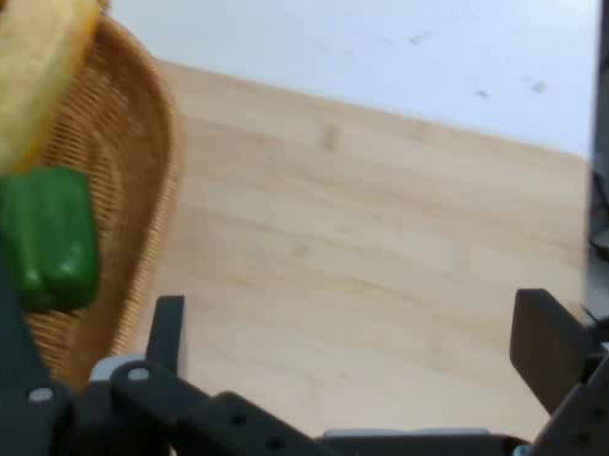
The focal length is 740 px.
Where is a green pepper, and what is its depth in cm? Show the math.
Pixel: (39, 207)
Endpoints: (33, 171), (58, 310)
Apparent size = √((58 - 33)² + (310 - 171)²) = 141 px
Real size ≈ 8.5 cm
Distance = focal length · real size / apparent size = 740 · 8.5 / 141 = 44.6 cm
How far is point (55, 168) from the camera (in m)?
0.450
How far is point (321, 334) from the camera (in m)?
0.480
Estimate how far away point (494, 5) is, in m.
0.630
